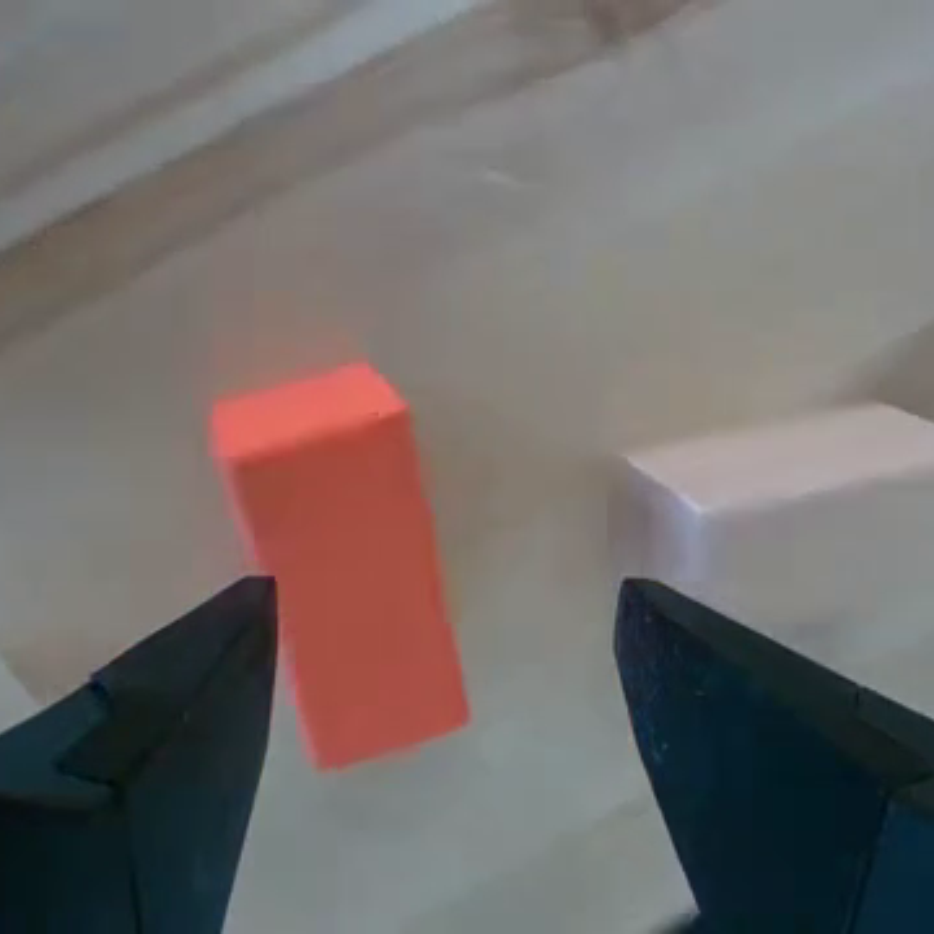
**Question:** How close are the fingertips to the pale block at pixel (x=795, y=494), distance-wise?
[a] 0.04 meters
[b] 0.07 meters
**Answer:** b

**Question:** Measure how far the orange-red bar block at pixel (x=338, y=561) is from the gripper's fingertips.
[a] 0.03 meters
[b] 0.01 meters
**Answer:** a

